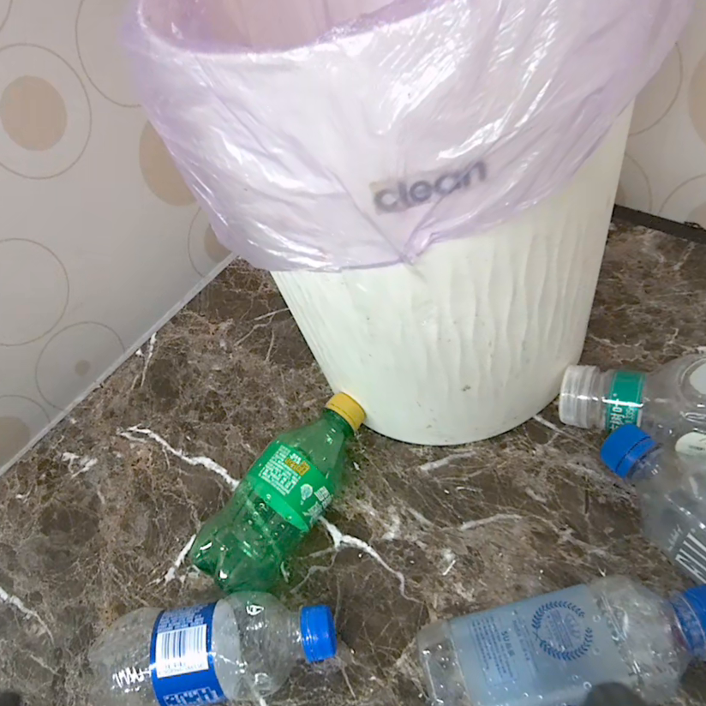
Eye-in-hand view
- If this photo were printed on thin paper and viewed from the back against a light, which side would the blue-capped bottle near column 176, row 660 be on, right or left?
= right
- Panning which way, right or left, would carry the blue-capped bottle near column 176, row 660 out of view before it ever reaches the centre?
= right
